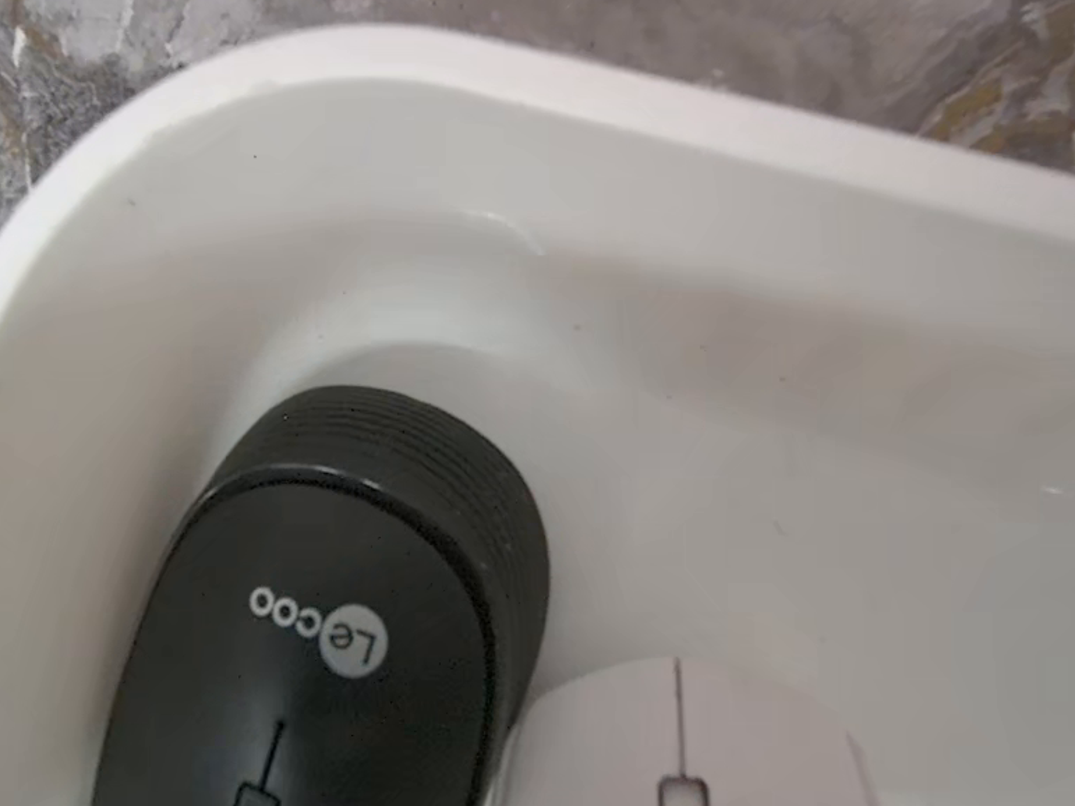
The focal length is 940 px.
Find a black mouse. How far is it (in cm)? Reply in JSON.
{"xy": [324, 686], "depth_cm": 12.9}
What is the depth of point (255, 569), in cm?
13.2
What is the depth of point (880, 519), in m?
0.150
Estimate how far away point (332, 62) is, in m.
0.102
